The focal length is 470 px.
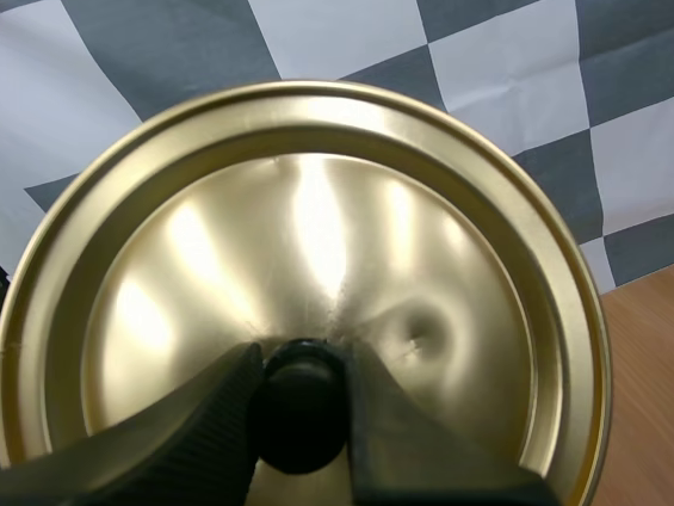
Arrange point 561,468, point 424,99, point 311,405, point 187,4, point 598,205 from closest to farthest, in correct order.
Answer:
point 311,405
point 561,468
point 187,4
point 424,99
point 598,205

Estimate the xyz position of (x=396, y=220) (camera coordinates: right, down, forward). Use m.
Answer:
(0.019, -0.011, 0.150)

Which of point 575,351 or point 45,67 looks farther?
point 45,67

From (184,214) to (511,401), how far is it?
122 millimetres

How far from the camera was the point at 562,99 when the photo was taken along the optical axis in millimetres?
514

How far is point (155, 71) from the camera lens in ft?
1.511

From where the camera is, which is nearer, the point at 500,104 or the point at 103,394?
the point at 103,394

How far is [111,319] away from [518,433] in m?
0.136

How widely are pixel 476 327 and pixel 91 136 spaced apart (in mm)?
471

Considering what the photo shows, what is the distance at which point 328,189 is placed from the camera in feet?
0.496

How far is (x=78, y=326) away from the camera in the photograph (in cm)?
15.1

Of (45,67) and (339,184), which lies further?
(45,67)

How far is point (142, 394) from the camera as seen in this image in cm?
15.1

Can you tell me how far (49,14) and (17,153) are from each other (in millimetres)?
144

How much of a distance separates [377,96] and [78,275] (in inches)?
4.31

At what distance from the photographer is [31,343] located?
14.5 cm

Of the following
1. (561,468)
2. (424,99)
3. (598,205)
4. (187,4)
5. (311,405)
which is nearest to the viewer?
(311,405)

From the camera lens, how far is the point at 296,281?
15.0cm

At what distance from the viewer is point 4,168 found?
1.611ft

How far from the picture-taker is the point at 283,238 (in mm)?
151

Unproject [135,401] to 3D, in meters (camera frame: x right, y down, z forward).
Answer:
(-0.064, 0.047, 0.151)

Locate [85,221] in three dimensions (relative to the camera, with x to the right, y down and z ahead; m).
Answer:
(-0.078, -0.010, 0.146)

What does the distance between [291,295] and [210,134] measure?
0.057m
